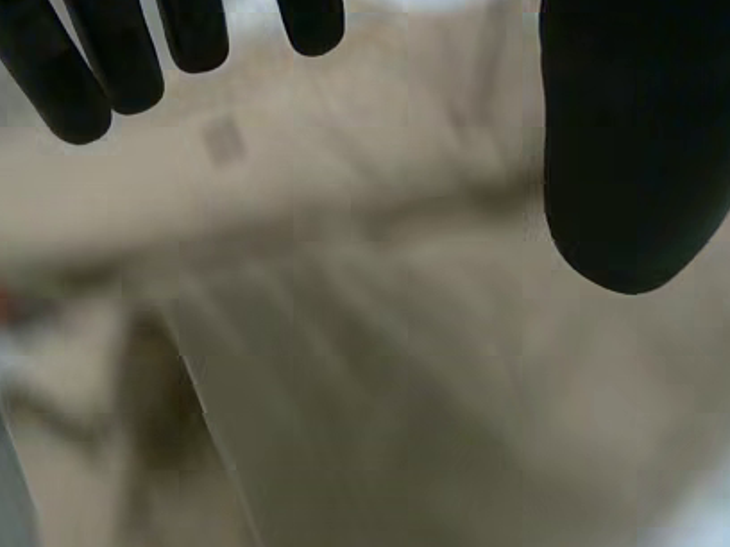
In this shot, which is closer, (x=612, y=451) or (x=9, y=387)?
(x=612, y=451)

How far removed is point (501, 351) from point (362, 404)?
5.8 centimetres

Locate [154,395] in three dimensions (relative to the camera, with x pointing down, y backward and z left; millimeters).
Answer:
(53, -303, 92)

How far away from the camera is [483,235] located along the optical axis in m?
0.324

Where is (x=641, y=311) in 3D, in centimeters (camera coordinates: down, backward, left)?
(1.4, -27.9, -10.4)

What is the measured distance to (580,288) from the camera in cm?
29.1

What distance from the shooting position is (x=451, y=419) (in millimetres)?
265

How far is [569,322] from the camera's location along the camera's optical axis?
28.3cm

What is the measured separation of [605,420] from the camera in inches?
9.99

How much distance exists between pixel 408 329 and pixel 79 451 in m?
0.148

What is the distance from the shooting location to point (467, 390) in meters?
0.272

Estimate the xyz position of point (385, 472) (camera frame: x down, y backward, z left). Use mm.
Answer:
(66, -242, -6)

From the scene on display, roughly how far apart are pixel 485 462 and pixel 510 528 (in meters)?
0.024

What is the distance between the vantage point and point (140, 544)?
0.259 meters

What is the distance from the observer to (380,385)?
28.1cm

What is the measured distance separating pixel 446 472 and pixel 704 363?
9.8cm

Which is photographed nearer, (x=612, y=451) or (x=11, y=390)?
(x=612, y=451)

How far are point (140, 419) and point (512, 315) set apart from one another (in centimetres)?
16.1

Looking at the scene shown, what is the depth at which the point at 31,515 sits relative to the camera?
0.283 m

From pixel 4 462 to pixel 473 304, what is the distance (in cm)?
21.8
